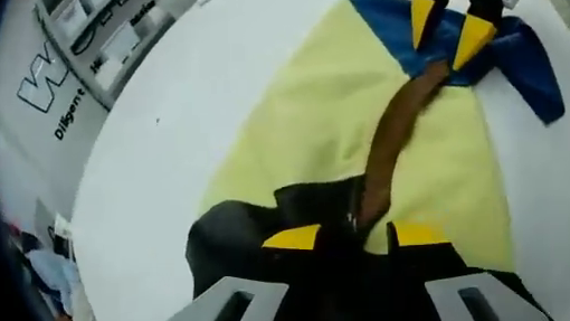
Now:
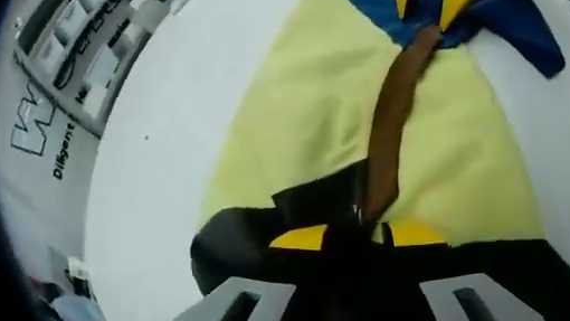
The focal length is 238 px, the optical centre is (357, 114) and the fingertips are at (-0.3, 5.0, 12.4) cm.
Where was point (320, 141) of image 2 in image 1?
[322, 153]
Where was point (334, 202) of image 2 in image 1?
[332, 209]
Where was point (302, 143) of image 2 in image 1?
[305, 153]
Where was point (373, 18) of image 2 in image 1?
[388, 45]
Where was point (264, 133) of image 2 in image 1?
[272, 139]
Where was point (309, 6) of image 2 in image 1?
[329, 25]
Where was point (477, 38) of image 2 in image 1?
[485, 79]
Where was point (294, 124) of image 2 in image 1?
[301, 134]
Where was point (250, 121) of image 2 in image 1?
[261, 126]
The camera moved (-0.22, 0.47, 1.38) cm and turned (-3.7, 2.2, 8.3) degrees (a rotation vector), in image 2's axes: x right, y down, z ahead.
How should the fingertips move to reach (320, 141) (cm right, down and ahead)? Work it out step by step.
Same point in image 1: (322, 153)
Lens distortion: small
Without the rotation = (322, 153) rotated by (3.7, -2.2, -8.3) degrees = (318, 143)
Disparity in x = 318 − 320 = -2 px, too small to triangulate
Estimated depth ≈ 15.5 cm
Right of the camera = (x − centre x) × depth ÷ focal length = (320 − 357) × 15.5 ÷ 238 = -2.4 cm
Down from the camera = (y − centre y) × depth ÷ focal length = (141 − 114) × 15.5 ÷ 238 = 1.8 cm
Offset = (right, down, depth) − fingertips = (-2.4, 1.8, 15.5) − (-0.3, 5.0, 12.4) = (-2.1, -3.2, 3.1) cm
Between the fingers? no
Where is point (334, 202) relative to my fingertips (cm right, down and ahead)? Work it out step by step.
Same point in image 1: (332, 209)
Lens distortion: small
Without the rotation = (332, 209) rotated by (3.7, -2.2, -8.3) degrees = (336, 195)
Disparity in y = 195 − 202 = -7 px, too small to triangulate
Estimated depth ≈ 12.7 cm
Right of the camera ≈ -1.3 cm
Down from the camera ≈ 4.9 cm
Offset = (right, down, depth) − fingertips = (-1.3, 4.9, 12.7) − (-0.3, 5.0, 12.4) = (-1.0, -0.1, 0.3) cm
Between the fingers? yes
